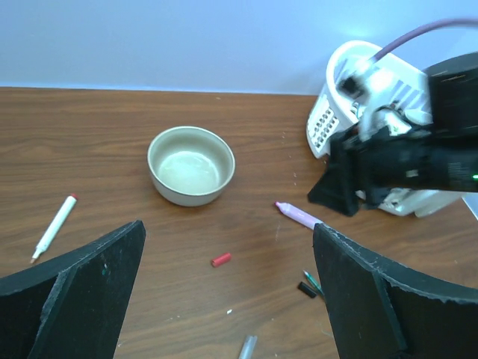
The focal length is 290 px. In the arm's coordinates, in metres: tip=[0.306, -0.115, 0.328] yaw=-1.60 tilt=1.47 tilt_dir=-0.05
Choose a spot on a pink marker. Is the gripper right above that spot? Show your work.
Pink marker: at (293, 212)
Spot straight below the gripper: (179, 332)
Gap right in the image ≈ 0.182 m
Gap up in the image ≈ 0.202 m
Image right, in the arm's axes = (cos(yaw), sin(yaw)) = (cos(-1.60), sin(-1.60)) = (-0.029, -1.000)
Image up, in the arm's axes = (-sin(yaw), cos(yaw)) = (1.000, -0.029)
Move = gap right × image right + gap up × image up = 0.182 × (-0.029, -1.000) + 0.202 × (1.000, -0.029) = (0.197, -0.188) m
New position = tip + move = (0.306, -0.115) + (0.197, -0.188) = (0.503, -0.303) m
Length of the move = √(0.197² + (-0.188)²) = 0.272 m
Lined up (within 0.02 m)? 0.272 ≥ 0.02, so no
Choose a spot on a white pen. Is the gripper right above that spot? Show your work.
White pen: at (69, 203)
Spot straight below the gripper: (179, 332)
Gap right in the image ≈ -0.188 m
Gap up in the image ≈ 0.168 m
Image right, in the arm's axes = (cos(yaw), sin(yaw)) = (cos(-1.60), sin(-1.60)) = (-0.029, -1.000)
Image up, in the arm's axes = (-sin(yaw), cos(yaw)) = (1.000, -0.029)
Move = gap right × image right + gap up × image up = -0.188 × (-0.029, -1.000) + 0.168 × (1.000, -0.029) = (0.173, 0.183) m
New position = tip + move = (0.306, -0.115) + (0.173, 0.183) = (0.479, 0.068) m
Length of the move = √(0.173² + 0.183²) = 0.252 m
Lined up (within 0.02 m)? 0.252 ≥ 0.02, so no
